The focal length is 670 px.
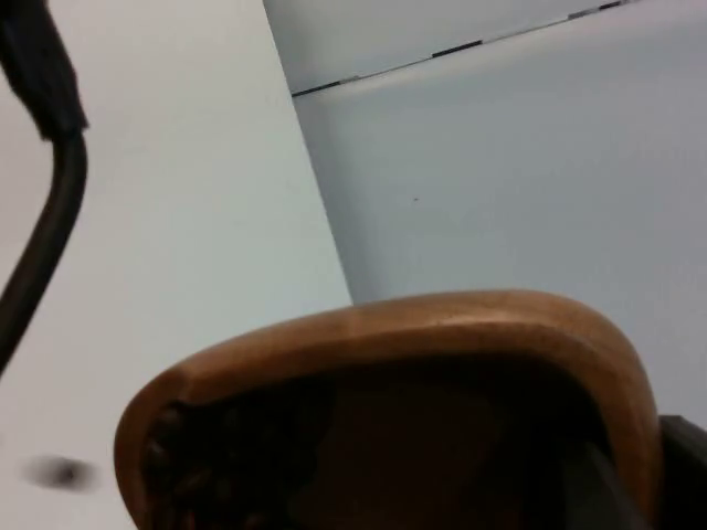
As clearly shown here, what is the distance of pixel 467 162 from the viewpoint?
54.6cm

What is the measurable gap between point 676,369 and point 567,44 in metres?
0.260

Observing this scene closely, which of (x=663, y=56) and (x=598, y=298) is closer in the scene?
(x=663, y=56)

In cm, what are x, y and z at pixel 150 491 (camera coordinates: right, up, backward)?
(-3.6, -3.7, -12.1)

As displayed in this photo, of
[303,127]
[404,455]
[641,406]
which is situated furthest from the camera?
[303,127]

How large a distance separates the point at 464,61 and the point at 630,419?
1.494 feet

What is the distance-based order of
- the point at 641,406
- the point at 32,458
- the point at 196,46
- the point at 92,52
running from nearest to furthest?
the point at 641,406 < the point at 32,458 < the point at 92,52 < the point at 196,46

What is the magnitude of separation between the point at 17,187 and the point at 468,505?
34.8 cm

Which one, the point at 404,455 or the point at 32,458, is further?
the point at 32,458

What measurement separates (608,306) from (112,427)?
1.232ft

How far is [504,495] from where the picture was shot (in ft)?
0.409

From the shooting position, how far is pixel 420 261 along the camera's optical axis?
0.612 m

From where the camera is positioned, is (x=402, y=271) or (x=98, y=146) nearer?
(x=98, y=146)

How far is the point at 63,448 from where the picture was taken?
401 mm

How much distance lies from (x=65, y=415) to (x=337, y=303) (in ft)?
0.915

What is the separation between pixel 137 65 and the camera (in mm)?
456

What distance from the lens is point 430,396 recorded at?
119mm

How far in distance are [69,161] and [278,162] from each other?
0.450 meters

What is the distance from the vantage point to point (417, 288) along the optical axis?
627 mm

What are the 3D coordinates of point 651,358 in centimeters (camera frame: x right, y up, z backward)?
(23.4, -5.8, -53.3)

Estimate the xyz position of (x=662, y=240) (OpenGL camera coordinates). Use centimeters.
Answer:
(22.6, 3.2, -49.5)

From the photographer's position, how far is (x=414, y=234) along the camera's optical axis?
0.603 metres

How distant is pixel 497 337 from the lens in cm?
10.4
